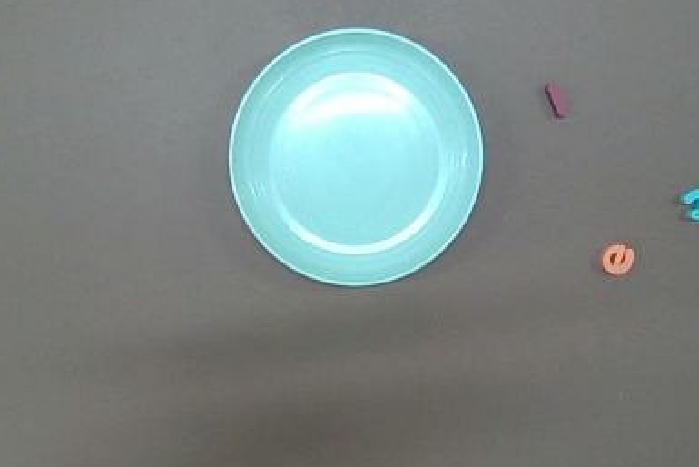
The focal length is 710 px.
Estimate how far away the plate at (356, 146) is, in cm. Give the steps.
Real size: about 19.7 cm
Edge pixels: (355, 29), (355, 286)
Size in the image = 286 - 29 = 257 px
Depth = focal length * real size / size in the image = 710 * 19.7 / 257 = 54.4 cm
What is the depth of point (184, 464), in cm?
60.6
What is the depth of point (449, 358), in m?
0.595
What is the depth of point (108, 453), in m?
0.604
